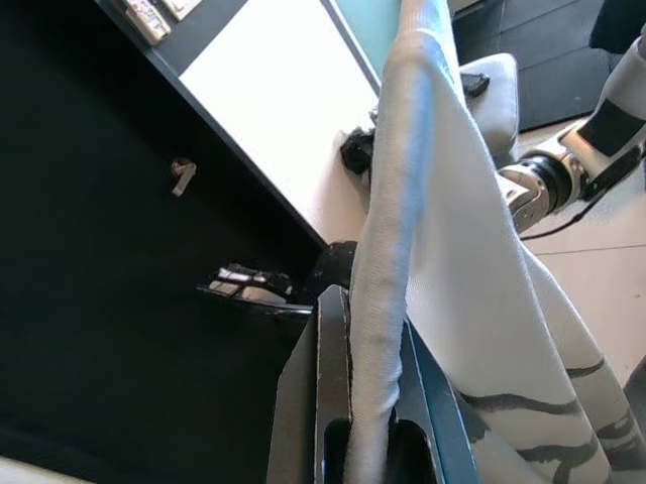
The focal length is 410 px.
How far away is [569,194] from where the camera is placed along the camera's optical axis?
1.238 ft

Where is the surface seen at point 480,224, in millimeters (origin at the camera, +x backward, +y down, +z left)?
(-93, -3, -36)

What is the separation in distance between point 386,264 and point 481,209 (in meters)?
0.035

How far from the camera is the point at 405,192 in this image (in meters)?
0.070

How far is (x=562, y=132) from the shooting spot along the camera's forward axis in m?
0.392

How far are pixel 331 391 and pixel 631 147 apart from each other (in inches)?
16.84

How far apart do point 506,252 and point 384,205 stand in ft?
0.138

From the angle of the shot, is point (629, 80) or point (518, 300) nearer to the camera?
point (518, 300)

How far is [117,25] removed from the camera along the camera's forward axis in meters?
0.873

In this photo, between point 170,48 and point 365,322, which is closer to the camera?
point 365,322

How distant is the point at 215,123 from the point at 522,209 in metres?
0.842

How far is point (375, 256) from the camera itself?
0.071 meters

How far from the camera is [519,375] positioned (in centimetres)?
10.9

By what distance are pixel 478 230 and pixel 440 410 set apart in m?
0.044

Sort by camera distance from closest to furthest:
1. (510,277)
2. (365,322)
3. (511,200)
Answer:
1. (365,322)
2. (510,277)
3. (511,200)

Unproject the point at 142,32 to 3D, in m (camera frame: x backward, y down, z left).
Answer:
(-0.920, -0.463, 0.406)

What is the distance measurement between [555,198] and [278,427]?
37.9cm

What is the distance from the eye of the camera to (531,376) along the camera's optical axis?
10.9 cm

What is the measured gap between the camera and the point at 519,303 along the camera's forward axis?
3.94 inches

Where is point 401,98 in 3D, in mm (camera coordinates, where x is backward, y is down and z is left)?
(-73, -25, -14)

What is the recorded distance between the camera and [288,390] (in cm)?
7.1

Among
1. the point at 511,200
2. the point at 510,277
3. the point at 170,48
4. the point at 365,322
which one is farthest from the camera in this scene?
the point at 170,48

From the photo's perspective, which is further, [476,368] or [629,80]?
[629,80]
